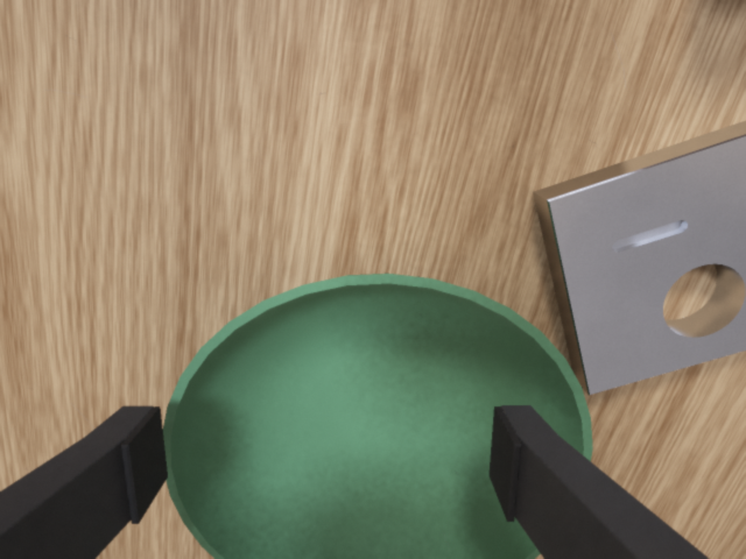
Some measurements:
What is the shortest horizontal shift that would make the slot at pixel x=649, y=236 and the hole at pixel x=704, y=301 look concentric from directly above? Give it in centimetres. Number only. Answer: 3.3
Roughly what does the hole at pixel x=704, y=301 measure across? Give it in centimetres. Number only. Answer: 2.7
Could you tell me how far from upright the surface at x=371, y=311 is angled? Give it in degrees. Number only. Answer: 58
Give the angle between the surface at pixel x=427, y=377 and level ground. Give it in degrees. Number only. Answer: 0
